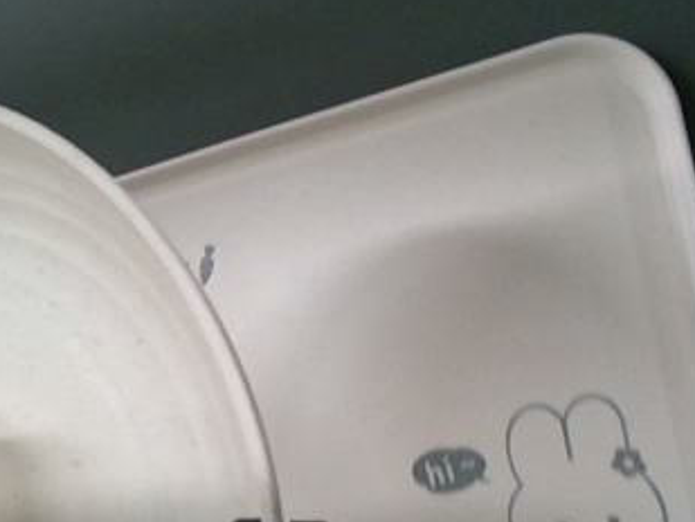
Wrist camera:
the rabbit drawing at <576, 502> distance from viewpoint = 0.29 meters
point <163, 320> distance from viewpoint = 0.17 meters
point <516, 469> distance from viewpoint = 0.30 meters
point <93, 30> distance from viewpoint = 0.39 meters
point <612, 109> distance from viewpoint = 0.30 meters
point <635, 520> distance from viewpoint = 0.28 meters
